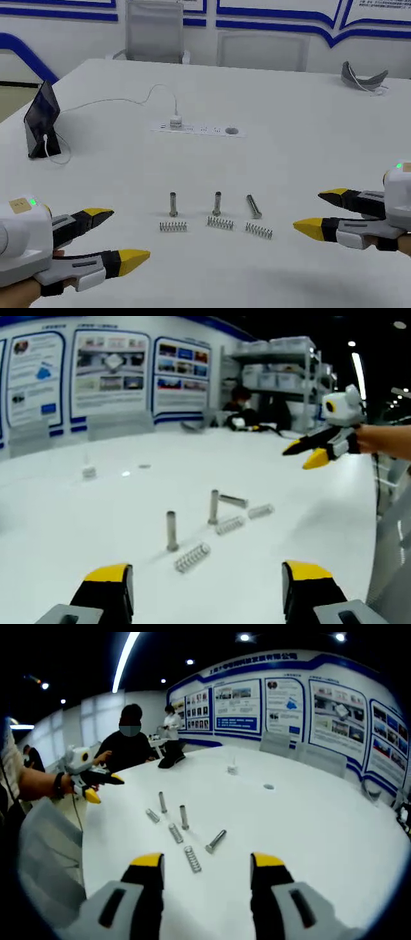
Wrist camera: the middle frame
1. depth check: the spot at pixel 79,429 vs the spring located at 191,557, which is farther
spot at pixel 79,429
2. depth check: the spot at pixel 262,520 vs the pins located at 170,531, which is farther
spot at pixel 262,520
3. depth check: the spot at pixel 113,331 vs the spot at pixel 224,436, which is farther
spot at pixel 113,331
